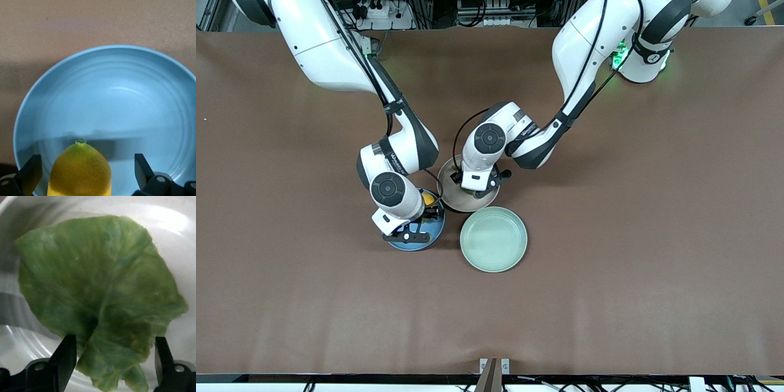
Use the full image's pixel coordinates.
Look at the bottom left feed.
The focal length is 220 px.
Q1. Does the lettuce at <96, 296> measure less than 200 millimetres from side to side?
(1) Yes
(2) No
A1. 1

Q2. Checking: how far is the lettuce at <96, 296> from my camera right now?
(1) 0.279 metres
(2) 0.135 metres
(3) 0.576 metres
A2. 2

